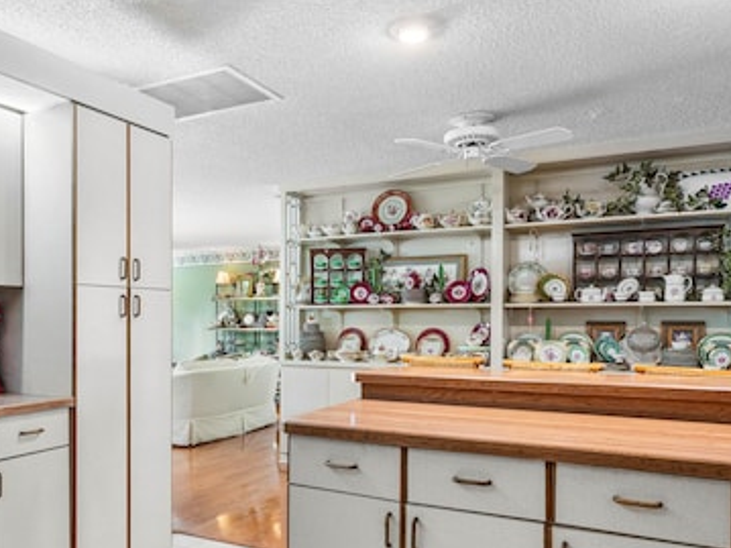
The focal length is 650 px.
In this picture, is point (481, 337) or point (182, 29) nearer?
point (182, 29)

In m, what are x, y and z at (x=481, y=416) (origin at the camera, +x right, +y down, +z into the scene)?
(0.36, 0.46, 2.09)

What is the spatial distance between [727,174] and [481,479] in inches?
141

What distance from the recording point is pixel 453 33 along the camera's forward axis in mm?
2823

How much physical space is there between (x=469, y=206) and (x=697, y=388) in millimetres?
3287

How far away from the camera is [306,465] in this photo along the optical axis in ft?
6.16

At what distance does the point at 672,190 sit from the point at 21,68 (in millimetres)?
3879

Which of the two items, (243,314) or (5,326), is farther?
(243,314)

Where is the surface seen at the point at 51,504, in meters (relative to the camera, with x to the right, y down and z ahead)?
(-1.23, 0.90, 2.35)

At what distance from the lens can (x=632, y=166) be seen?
4.78 meters

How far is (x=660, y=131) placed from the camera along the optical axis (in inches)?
173

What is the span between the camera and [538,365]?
8.98ft

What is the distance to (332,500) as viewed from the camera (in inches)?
72.4

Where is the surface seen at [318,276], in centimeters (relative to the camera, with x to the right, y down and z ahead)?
(-41, 3, 547)

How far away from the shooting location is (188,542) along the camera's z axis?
10.8ft

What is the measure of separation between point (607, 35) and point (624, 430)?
1.78 metres

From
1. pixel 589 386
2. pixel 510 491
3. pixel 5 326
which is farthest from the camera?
pixel 5 326

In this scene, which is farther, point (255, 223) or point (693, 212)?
point (255, 223)

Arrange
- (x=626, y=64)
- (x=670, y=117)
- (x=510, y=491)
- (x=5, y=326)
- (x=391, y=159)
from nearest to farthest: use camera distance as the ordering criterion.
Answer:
(x=510, y=491)
(x=5, y=326)
(x=626, y=64)
(x=670, y=117)
(x=391, y=159)

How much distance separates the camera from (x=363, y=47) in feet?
9.53

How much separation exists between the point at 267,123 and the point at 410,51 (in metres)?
1.16

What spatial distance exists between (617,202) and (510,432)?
126 inches

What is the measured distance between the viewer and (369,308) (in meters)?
5.35
